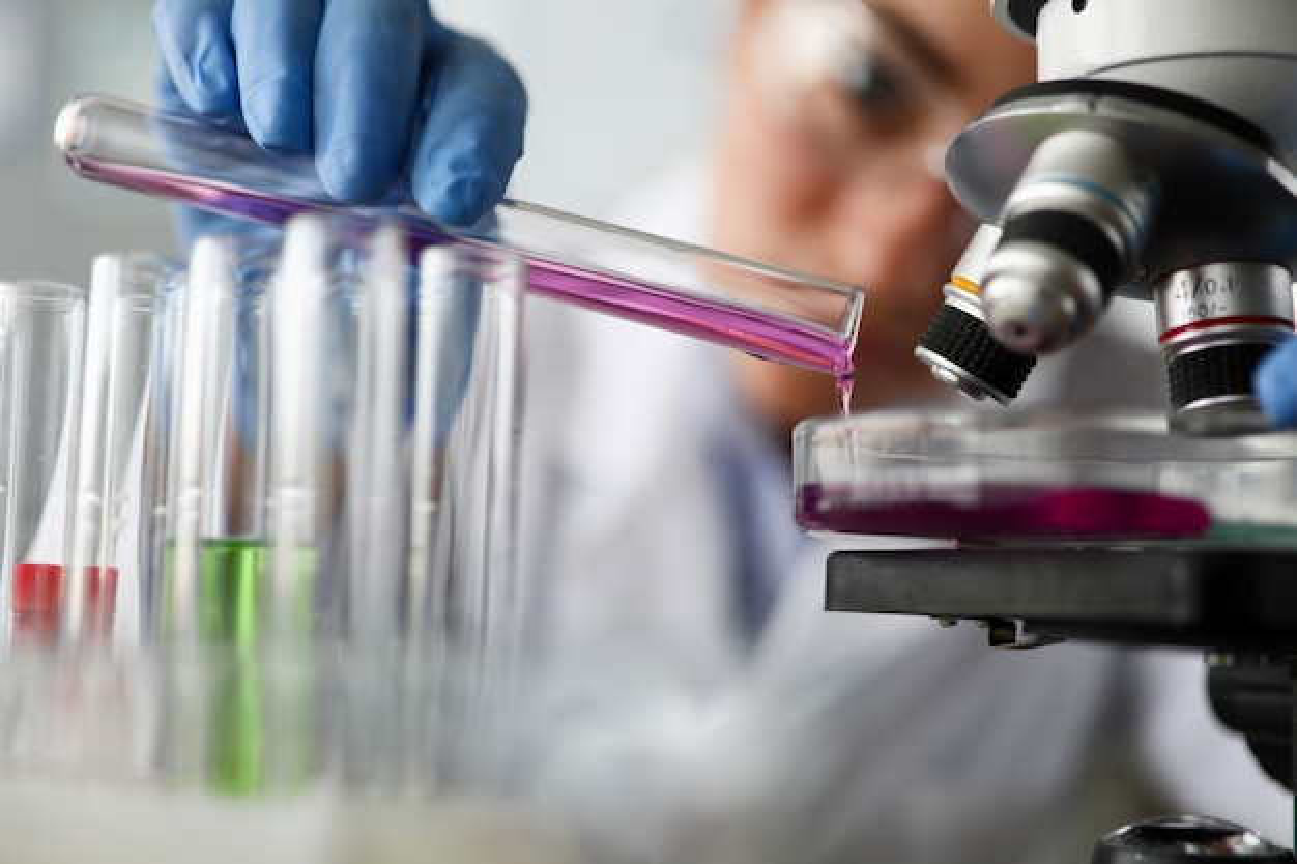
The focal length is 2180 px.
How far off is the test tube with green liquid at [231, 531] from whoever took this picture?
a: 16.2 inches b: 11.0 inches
a
